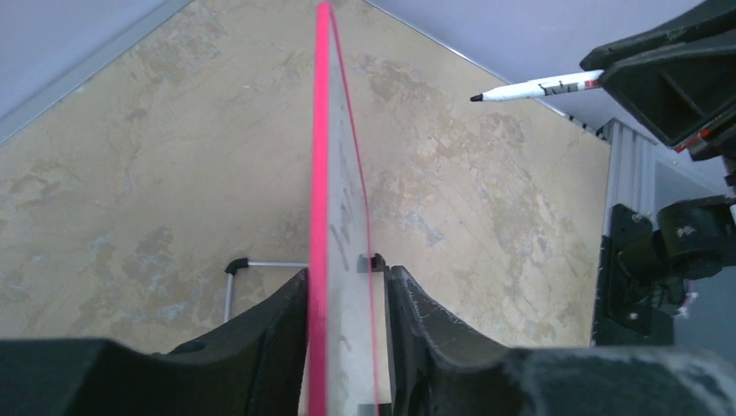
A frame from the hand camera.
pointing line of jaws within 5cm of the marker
no

